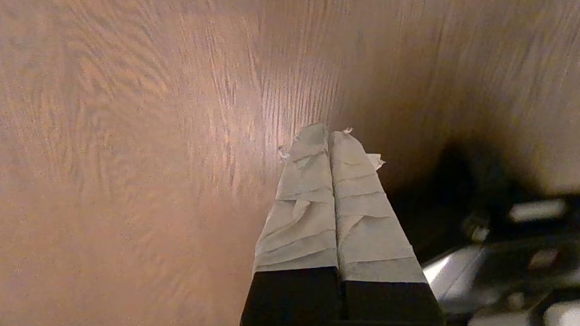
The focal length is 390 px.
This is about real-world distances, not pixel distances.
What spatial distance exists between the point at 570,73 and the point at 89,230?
868 millimetres

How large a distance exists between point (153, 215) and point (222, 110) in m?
0.251

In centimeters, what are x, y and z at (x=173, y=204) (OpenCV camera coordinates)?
(-20.8, 7.3, 69.5)

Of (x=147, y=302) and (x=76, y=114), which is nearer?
(x=76, y=114)

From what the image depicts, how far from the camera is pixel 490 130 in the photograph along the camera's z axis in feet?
2.190

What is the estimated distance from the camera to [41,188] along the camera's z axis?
0.645m

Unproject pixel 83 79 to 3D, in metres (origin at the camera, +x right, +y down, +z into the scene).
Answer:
(-0.290, -0.117, 0.542)

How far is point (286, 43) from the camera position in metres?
0.544

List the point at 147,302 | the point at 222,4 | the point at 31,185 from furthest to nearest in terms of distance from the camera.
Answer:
1. the point at 147,302
2. the point at 31,185
3. the point at 222,4

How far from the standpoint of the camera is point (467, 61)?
23.15 inches

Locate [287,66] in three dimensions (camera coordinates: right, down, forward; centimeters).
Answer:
(-0.3, -14.0, 56.3)

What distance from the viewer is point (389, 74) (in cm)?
58.8

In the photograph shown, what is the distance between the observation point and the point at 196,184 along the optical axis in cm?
67.2

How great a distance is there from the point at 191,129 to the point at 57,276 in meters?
0.450

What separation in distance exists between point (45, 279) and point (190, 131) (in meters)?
0.469

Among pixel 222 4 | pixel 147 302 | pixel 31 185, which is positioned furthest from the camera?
pixel 147 302

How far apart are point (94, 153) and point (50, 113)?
0.086 meters

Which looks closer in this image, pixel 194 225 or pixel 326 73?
pixel 326 73

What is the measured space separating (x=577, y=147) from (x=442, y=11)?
1.323ft

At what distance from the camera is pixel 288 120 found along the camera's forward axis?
24.22 inches

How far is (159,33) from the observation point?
0.515m

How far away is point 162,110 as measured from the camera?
58.3 centimetres
